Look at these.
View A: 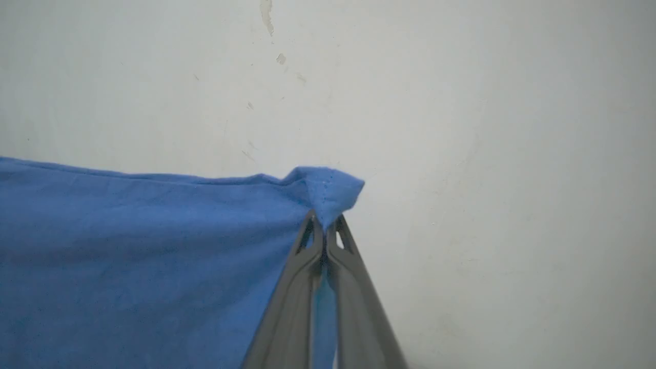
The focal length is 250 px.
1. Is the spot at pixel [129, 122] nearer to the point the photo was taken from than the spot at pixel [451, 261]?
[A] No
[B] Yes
[A]
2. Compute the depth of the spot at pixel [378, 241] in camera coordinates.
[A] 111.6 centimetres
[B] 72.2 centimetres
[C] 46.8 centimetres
[C]
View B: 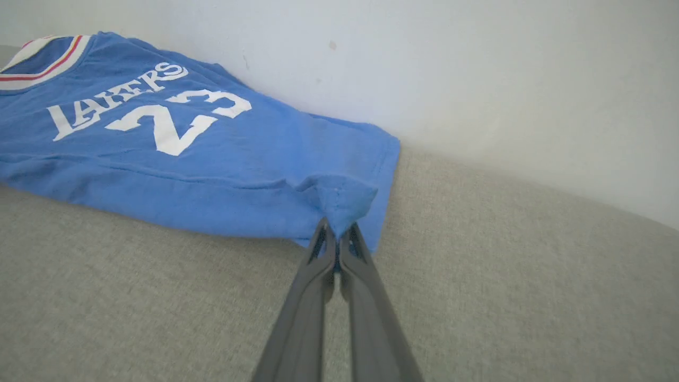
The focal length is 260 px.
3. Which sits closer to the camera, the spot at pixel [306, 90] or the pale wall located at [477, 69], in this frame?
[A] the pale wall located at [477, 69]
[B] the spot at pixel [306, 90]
[A]
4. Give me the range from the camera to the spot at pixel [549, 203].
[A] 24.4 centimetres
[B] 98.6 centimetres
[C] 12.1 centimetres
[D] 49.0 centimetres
[A]
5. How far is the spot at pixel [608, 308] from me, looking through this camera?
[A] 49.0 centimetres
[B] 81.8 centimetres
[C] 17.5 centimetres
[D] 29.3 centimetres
[C]
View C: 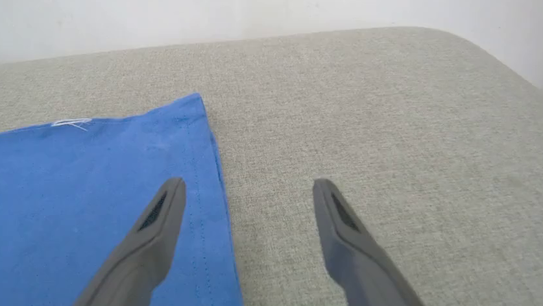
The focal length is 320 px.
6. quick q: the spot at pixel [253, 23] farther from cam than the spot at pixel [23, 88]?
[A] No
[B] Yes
[B]
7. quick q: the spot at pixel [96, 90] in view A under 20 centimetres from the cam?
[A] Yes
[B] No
[B]
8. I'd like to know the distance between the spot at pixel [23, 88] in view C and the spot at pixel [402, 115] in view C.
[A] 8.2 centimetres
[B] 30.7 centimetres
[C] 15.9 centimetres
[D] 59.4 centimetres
[B]
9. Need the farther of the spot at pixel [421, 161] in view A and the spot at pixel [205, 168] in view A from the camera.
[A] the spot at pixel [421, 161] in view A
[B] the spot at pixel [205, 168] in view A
[B]
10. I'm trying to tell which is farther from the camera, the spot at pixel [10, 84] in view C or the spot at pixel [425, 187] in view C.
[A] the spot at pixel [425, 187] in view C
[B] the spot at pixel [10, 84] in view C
[B]
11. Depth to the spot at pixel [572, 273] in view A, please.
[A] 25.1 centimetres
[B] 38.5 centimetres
[B]
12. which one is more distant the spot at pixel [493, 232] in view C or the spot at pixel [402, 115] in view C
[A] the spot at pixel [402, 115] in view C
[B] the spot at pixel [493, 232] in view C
[A]
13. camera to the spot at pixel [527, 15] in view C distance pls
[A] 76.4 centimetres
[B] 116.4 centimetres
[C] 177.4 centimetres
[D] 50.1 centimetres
[D]
